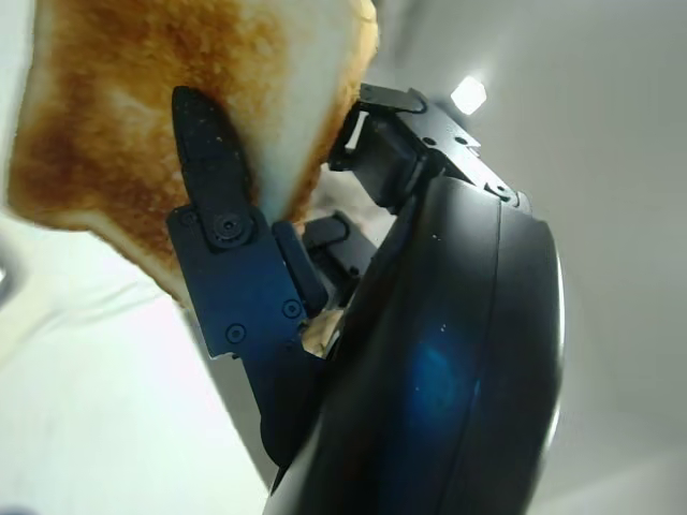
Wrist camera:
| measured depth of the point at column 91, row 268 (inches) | 15.2 |
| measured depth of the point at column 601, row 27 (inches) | 80.6 |
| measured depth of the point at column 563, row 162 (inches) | 103.7 |
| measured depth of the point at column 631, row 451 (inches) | 95.1 |
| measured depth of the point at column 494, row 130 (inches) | 129.6 |
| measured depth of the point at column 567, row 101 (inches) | 96.5 |
